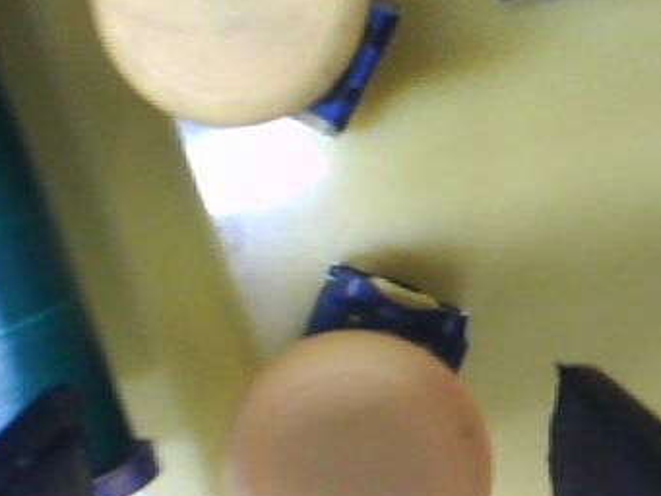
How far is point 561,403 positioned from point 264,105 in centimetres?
5.7

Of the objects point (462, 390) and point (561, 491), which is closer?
point (561, 491)

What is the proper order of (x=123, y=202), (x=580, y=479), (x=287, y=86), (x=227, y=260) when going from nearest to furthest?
(x=580, y=479) < (x=287, y=86) < (x=123, y=202) < (x=227, y=260)

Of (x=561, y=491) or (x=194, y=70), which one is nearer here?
(x=561, y=491)

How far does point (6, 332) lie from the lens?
148mm

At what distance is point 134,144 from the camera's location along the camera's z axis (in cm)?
19.7

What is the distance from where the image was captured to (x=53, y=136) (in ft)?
0.592

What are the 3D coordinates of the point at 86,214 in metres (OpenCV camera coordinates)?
(-0.047, -0.007, 0.184)

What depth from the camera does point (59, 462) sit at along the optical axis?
0.101m

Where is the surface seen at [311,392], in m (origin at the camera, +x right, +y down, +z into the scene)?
(-0.003, 0.021, 0.137)

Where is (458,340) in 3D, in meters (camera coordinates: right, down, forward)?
(0.023, 0.016, 0.172)

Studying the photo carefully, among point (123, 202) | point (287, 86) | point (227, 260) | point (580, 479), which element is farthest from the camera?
point (227, 260)

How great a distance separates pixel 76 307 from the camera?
157 millimetres

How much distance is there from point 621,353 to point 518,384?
0.076 ft

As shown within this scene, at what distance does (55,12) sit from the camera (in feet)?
0.607

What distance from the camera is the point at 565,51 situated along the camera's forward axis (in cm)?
20.3

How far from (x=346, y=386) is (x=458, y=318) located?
41 mm

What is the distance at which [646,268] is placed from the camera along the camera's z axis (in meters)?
0.206

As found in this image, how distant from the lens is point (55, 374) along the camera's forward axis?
151mm

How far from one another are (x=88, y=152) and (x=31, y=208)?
0.111ft

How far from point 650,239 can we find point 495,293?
0.115 feet

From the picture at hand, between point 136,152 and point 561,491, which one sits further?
point 136,152

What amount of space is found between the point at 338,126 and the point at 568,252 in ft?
0.193
